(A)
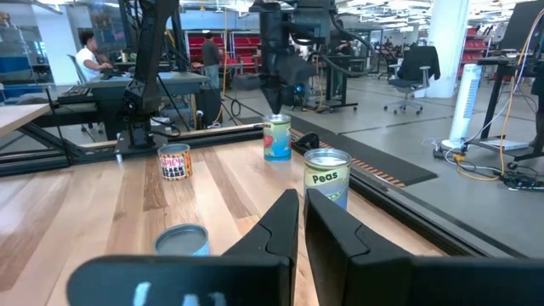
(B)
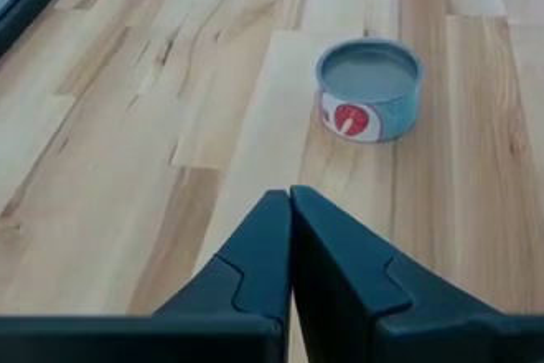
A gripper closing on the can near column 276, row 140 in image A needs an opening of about 0.06 m.
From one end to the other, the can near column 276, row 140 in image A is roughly 0.11 m.
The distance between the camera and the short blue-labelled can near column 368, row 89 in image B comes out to 0.33 m.
